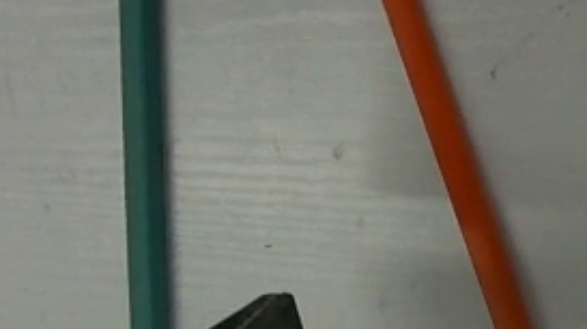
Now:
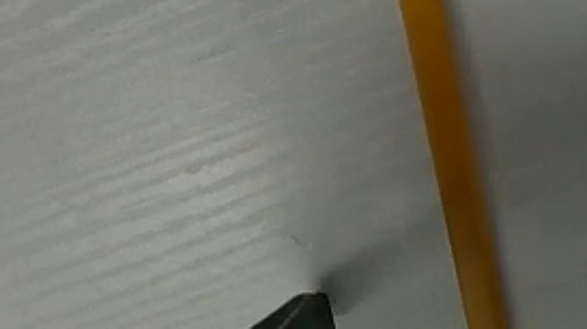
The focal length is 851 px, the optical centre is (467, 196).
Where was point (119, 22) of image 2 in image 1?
out of view
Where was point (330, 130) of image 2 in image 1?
out of view
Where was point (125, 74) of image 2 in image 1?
out of view
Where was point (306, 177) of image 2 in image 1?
out of view
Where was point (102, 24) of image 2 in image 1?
out of view
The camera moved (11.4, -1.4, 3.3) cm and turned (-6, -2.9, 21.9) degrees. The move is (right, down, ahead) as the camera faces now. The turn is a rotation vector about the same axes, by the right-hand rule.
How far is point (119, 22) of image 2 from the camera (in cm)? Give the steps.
Same point in image 1: out of view, so can't triangulate
Estimated depth ≈ 12.2 cm
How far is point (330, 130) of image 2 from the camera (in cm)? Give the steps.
Same point in image 1: out of view, so can't triangulate
Estimated depth ≈ 13.2 cm
